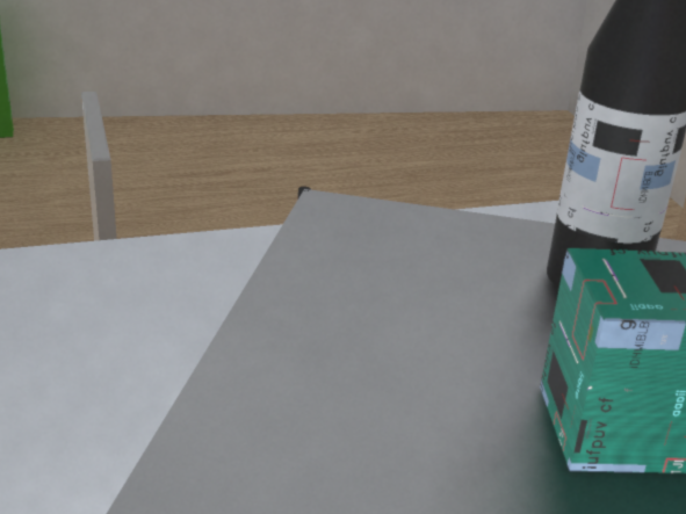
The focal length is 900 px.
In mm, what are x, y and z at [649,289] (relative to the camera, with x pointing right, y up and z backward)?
(129, -14, -381)

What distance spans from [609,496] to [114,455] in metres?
0.580

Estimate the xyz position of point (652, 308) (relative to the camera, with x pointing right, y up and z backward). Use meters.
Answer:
(0.126, -0.021, -0.367)

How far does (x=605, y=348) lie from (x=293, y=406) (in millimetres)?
147

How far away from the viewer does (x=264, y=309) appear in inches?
19.65

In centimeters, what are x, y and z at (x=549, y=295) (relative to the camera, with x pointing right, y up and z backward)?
(12.1, -2.2, -52.9)

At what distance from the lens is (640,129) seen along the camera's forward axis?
1.553ft

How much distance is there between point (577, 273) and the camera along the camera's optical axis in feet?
1.293

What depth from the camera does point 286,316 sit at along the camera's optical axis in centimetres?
49.4

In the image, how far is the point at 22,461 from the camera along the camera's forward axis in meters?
0.841

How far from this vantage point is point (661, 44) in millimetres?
456

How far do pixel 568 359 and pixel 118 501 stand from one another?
0.202 m

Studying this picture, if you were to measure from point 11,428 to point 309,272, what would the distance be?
18.99 inches

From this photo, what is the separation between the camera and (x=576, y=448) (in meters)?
0.389

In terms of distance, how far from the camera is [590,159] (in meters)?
0.494

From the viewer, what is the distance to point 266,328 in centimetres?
48.2
